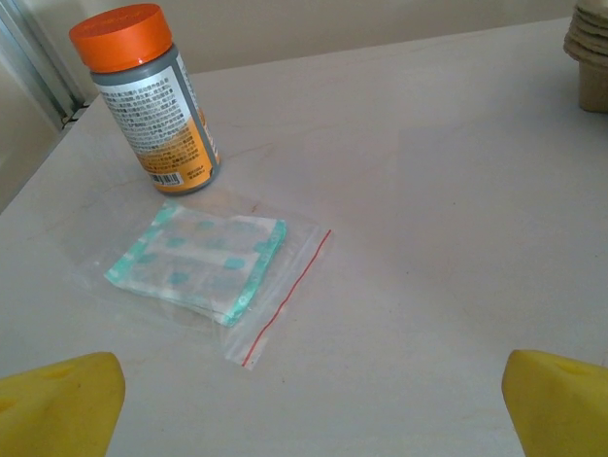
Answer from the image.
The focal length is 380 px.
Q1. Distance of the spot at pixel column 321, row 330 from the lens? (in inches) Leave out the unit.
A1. 7.1

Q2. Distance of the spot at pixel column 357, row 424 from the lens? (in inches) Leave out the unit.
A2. 5.9

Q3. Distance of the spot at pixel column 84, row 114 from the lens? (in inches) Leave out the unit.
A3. 15.5

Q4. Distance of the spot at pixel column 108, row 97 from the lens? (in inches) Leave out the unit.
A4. 8.6

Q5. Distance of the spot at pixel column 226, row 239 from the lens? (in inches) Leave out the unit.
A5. 8.8

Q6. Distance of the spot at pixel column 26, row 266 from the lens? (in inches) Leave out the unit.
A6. 9.6

